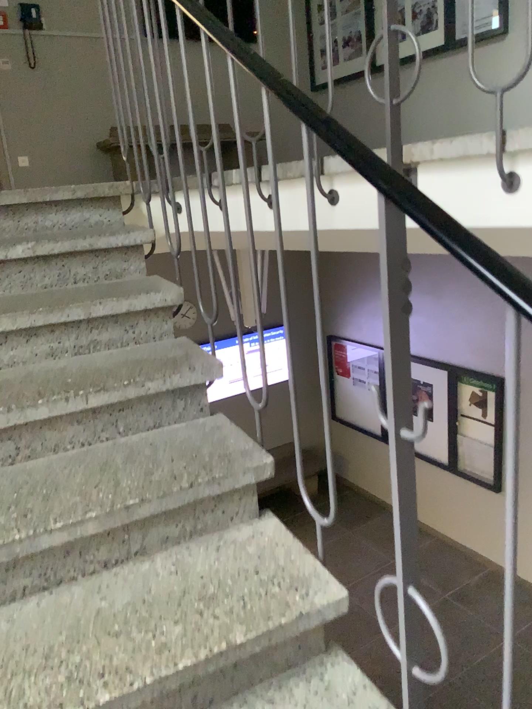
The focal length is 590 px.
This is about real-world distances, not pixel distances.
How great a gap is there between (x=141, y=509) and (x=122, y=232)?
110 centimetres

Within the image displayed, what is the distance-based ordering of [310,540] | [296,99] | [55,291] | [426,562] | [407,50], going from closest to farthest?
[426,562] → [296,99] → [310,540] → [407,50] → [55,291]

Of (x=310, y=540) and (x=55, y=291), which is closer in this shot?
(x=310, y=540)

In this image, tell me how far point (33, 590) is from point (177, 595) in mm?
299

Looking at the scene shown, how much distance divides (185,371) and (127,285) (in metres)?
0.50

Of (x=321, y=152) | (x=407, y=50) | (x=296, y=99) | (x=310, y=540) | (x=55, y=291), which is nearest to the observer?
(x=296, y=99)

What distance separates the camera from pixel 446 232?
1.48 metres

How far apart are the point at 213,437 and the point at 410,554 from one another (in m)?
0.64

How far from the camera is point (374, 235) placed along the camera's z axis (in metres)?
1.71

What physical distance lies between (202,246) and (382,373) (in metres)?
1.04

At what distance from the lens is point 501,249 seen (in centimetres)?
145

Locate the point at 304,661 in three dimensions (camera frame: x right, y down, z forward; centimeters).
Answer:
(8, 63, 117)

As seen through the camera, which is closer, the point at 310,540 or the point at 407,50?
the point at 310,540

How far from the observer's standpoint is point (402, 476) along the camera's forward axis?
934 millimetres

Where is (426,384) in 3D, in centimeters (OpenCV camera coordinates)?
(25, 6, 89)

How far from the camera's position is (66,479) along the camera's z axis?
1.32 meters

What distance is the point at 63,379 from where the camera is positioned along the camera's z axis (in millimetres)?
1514

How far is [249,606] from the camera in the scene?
1.11 m

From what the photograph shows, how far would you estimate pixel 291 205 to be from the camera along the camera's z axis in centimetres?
164

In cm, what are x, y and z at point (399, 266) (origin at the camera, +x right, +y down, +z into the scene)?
(19, -12, 85)

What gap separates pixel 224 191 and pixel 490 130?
2.93 feet

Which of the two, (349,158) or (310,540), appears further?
(310,540)

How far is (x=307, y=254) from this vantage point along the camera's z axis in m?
1.10
